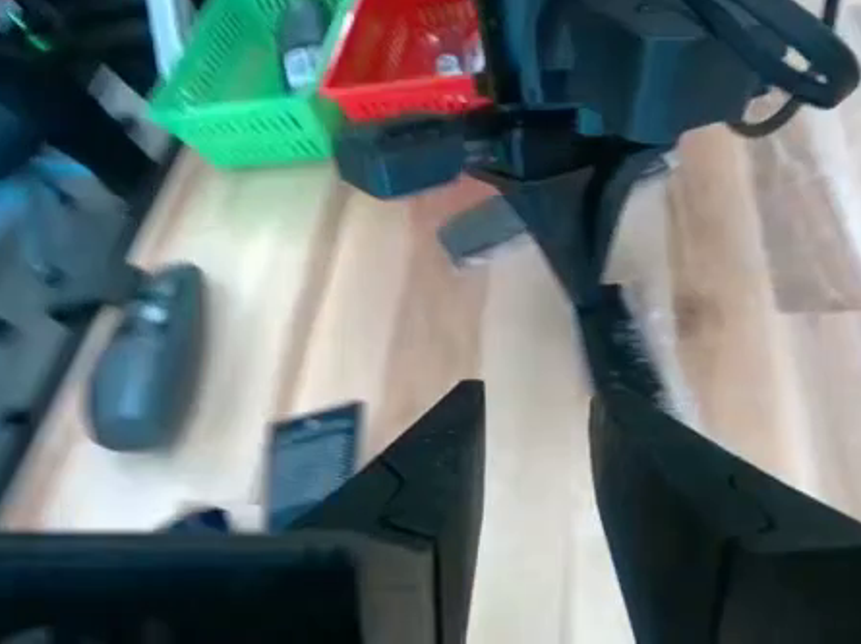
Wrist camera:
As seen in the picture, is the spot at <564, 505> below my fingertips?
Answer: yes
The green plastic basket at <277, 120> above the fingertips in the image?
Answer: yes
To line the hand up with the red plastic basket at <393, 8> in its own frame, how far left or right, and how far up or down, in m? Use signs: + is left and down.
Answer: [0.07, -0.09]
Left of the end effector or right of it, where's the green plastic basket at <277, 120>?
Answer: left
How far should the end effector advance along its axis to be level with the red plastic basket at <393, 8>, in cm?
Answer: 38
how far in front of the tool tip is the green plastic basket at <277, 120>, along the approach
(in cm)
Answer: 28
